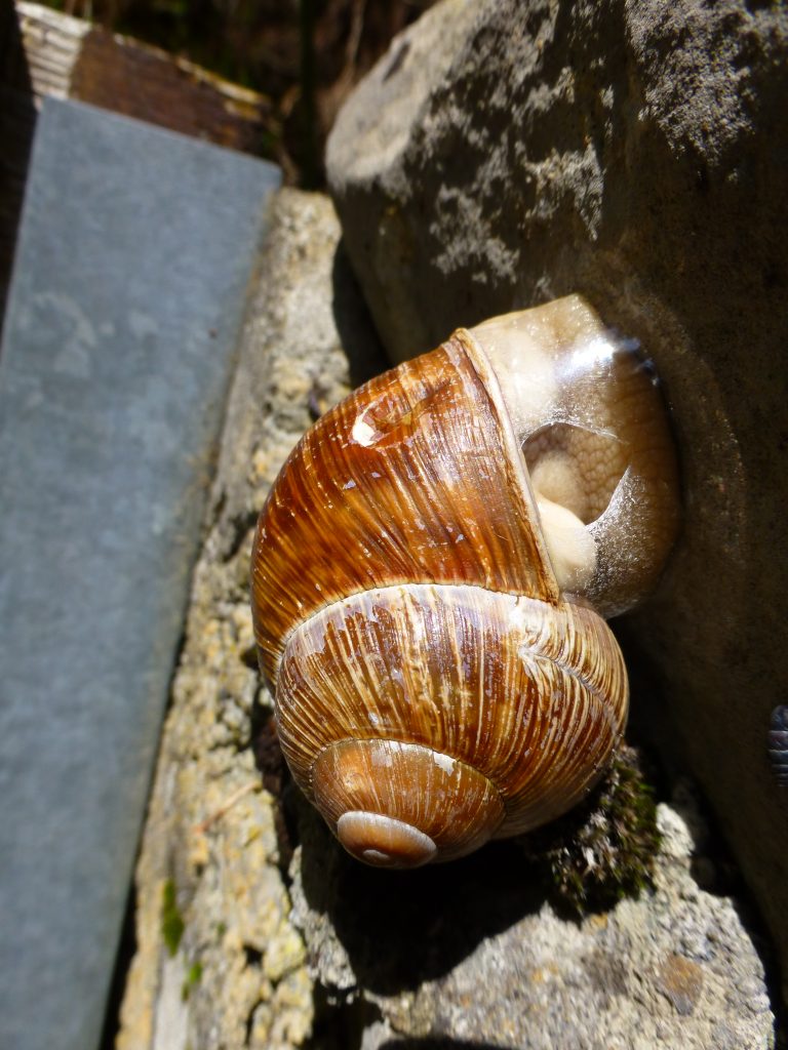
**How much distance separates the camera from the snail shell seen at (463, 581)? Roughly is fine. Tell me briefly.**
Maybe 6 cm.

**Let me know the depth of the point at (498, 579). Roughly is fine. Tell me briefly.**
6 cm, roughly.

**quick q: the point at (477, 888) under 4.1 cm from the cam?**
No.

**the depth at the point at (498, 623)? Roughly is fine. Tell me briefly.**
It's 6 cm away.

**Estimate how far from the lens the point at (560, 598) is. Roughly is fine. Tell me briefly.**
Depth: 7 cm.

